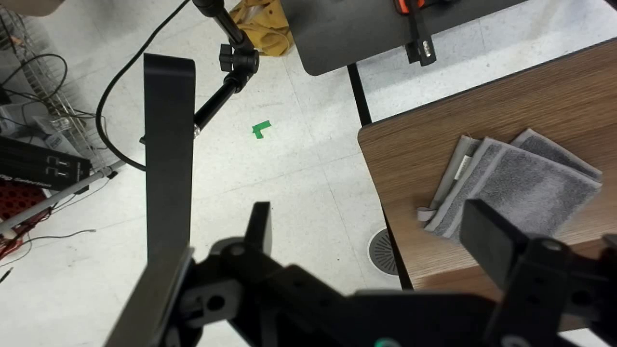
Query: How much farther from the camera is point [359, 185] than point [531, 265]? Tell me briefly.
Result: 1.31 m.
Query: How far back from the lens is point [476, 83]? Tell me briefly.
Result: Point [476, 83] sits about 1.22 m away.
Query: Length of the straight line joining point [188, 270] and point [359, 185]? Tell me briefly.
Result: Roughly 1.33 m in a straight line.
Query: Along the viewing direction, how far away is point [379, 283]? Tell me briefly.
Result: I'd estimate 1.59 m.
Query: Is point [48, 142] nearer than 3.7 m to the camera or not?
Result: Yes.
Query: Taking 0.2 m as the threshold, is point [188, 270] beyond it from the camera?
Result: No.
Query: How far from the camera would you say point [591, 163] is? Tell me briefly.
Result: It's about 0.51 m away.
